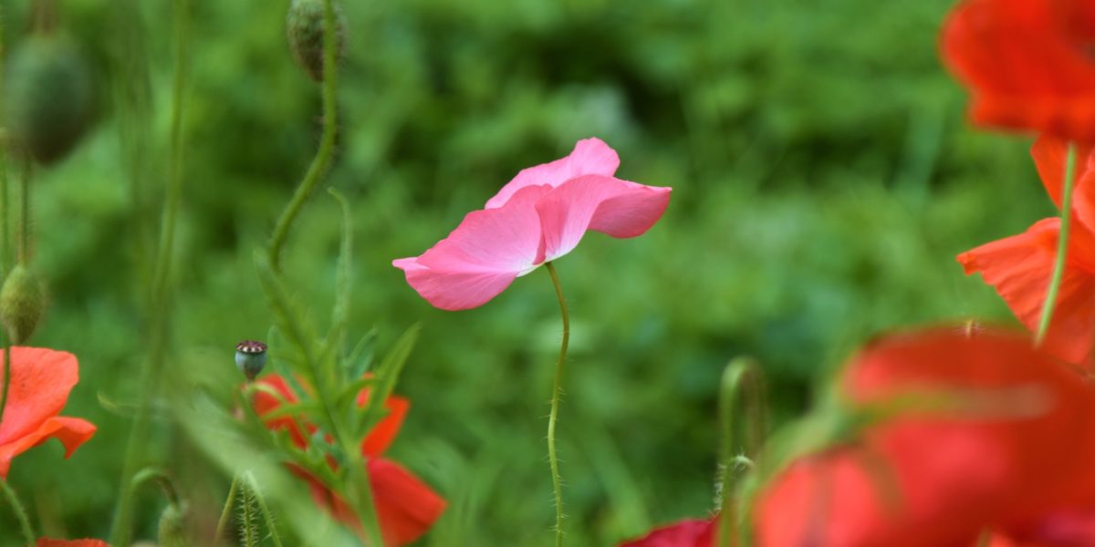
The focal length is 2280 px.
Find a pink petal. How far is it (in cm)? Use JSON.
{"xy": [480, 253], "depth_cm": 55.5}
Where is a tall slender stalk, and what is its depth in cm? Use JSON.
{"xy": [1060, 245], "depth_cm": 45.4}
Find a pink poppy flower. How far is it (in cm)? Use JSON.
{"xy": [532, 226], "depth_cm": 55.4}
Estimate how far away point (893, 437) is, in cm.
38.3
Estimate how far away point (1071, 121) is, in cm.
41.4
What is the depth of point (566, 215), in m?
0.558
